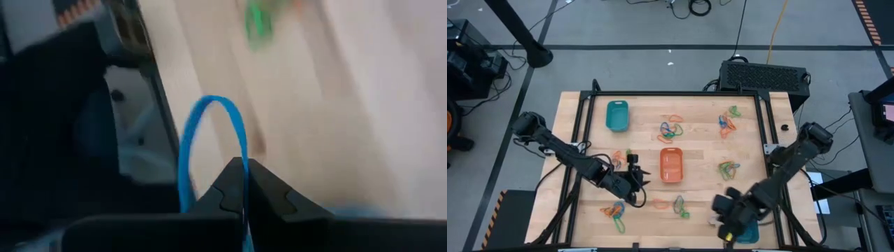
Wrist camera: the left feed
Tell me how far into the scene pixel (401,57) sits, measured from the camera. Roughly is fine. Maybe 19 centimeters.
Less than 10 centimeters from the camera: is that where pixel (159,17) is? No
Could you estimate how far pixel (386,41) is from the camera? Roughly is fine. 19 centimeters, roughly.
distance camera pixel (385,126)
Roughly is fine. 19 centimeters.
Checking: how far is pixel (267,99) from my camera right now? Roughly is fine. Estimated at 22 centimeters.
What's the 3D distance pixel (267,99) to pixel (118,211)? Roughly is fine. Just about 23 centimeters.
